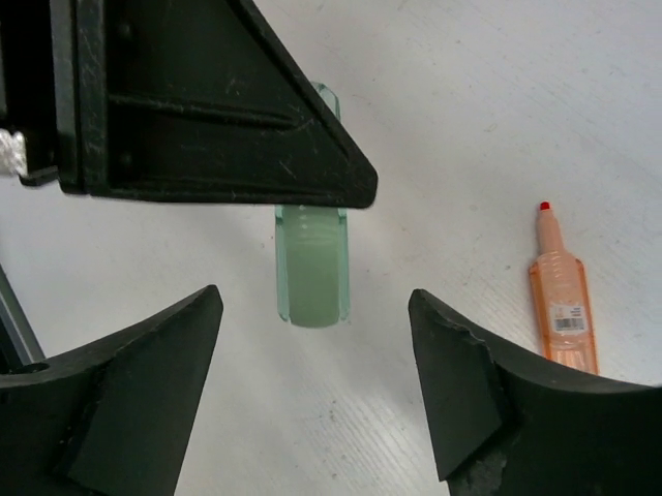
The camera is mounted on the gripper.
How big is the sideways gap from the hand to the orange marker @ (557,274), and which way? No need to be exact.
5in to the right
